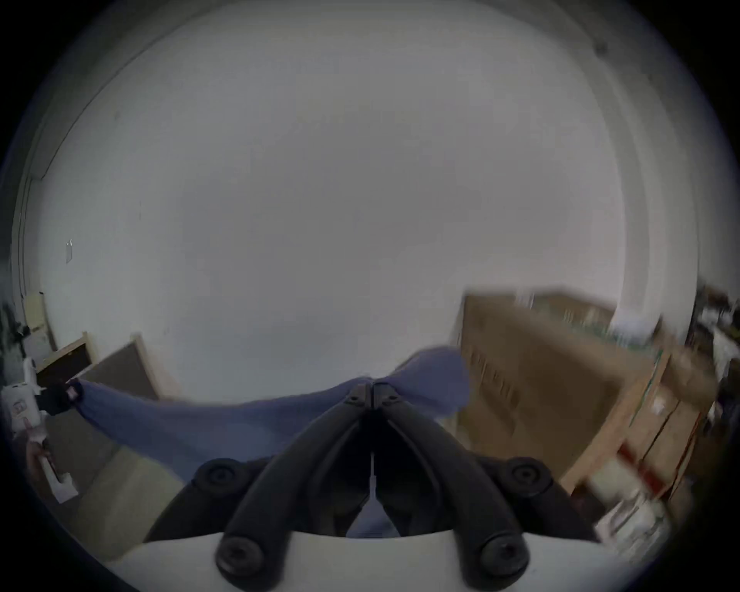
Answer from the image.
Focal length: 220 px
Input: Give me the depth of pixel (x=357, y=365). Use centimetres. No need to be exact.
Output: 78 cm
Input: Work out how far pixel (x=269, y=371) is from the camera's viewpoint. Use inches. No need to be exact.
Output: 30 in
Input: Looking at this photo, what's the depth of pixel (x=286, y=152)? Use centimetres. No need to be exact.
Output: 59 cm
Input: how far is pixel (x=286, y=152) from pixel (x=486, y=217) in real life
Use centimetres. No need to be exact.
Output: 72 cm
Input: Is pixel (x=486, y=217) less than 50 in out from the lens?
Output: yes
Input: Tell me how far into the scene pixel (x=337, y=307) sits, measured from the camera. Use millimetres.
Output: 722 mm
